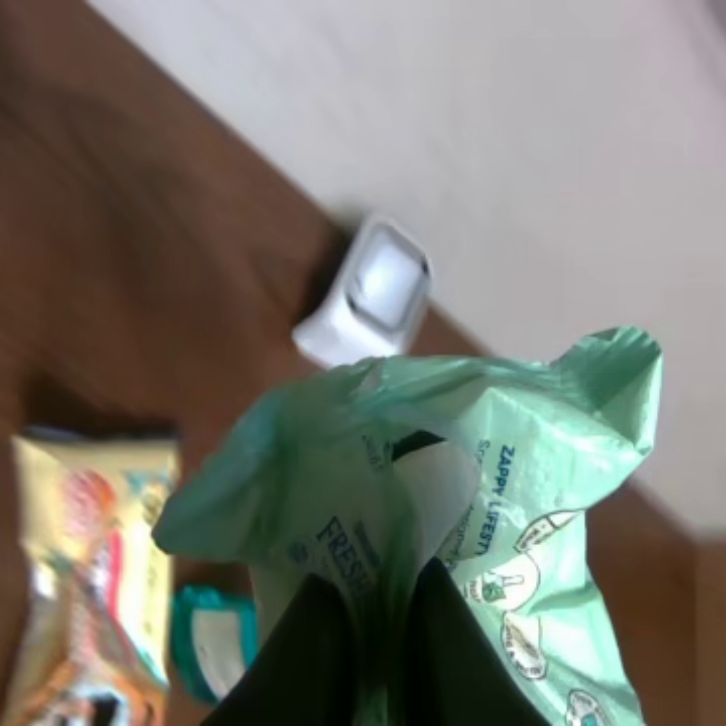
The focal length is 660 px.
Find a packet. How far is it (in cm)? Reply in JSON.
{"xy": [89, 678], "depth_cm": 35.9}
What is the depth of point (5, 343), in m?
0.428
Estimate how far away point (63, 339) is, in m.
0.455
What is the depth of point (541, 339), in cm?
74.3
